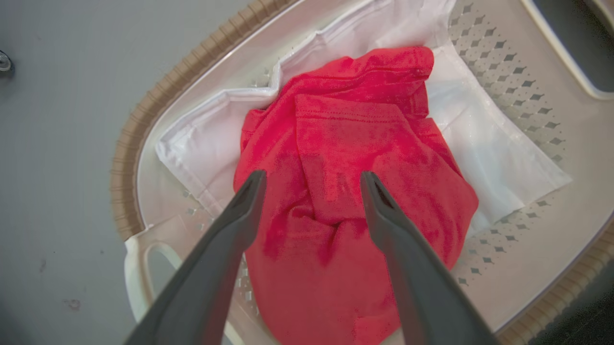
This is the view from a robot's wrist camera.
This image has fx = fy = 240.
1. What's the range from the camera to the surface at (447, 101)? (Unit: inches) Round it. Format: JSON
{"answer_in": 8}
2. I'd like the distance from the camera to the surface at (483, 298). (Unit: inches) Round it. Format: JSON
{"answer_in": 6}
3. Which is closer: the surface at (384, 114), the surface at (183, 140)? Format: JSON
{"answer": "surface at (183, 140)"}
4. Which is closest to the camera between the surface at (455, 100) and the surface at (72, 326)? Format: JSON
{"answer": "surface at (455, 100)"}
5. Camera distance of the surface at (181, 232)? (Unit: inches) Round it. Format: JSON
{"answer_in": 6}
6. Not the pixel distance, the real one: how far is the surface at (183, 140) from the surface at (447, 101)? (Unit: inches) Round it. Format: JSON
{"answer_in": 9}
